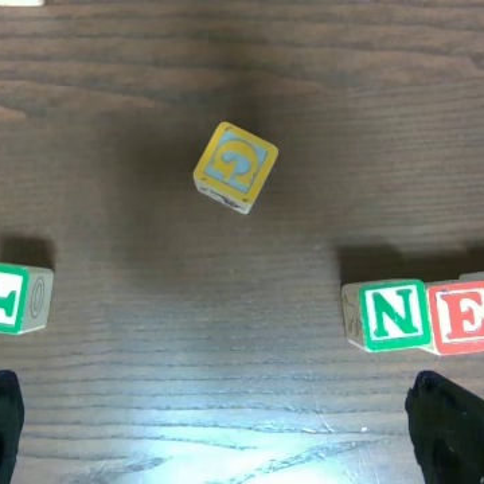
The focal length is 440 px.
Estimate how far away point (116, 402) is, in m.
0.221
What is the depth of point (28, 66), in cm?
23.7
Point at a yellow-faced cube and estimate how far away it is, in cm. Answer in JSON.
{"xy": [237, 162], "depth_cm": 19.8}
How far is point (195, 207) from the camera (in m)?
0.228
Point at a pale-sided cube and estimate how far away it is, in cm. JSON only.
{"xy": [7, 295], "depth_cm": 19.6}
